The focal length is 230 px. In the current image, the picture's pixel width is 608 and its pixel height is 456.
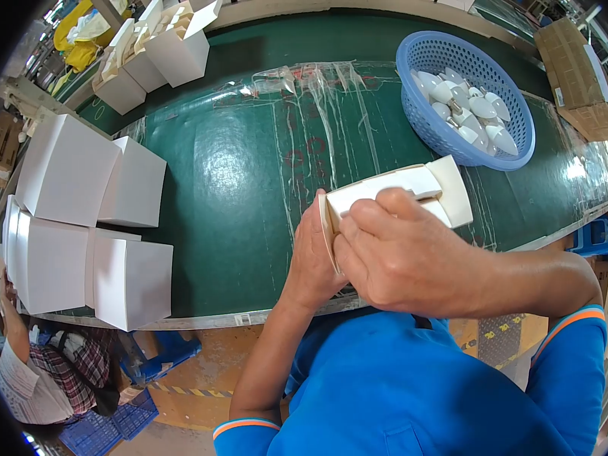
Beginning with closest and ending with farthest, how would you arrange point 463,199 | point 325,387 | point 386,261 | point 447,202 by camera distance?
1. point 386,261
2. point 463,199
3. point 447,202
4. point 325,387

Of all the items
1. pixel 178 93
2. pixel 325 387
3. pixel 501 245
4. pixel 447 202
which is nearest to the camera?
pixel 447 202

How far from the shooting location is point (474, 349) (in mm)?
975

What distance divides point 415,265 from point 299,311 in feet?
0.607

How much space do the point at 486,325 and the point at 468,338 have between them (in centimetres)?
15.8

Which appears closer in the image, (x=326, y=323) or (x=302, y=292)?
(x=302, y=292)

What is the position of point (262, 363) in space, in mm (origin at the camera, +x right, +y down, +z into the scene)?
(-57, 176, 264)

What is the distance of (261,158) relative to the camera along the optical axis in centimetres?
34.3

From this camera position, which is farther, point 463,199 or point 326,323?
point 326,323

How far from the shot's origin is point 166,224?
0.340 metres

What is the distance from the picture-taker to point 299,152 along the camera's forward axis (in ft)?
1.134

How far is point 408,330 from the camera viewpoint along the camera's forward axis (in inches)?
10.81

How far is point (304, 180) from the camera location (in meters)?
0.340

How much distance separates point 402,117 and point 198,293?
44.5 cm

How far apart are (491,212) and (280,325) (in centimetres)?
40.3

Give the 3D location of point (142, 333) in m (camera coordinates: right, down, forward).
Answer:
(-1.026, 0.645, 1.087)

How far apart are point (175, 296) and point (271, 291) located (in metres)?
0.167

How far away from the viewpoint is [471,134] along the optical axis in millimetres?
270

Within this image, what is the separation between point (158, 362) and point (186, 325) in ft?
2.474

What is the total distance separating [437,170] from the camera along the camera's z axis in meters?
0.206

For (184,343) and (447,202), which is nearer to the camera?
(447,202)

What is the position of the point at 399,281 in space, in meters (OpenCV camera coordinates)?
(0.058, 0.032, 0.131)

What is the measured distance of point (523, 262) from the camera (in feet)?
0.401
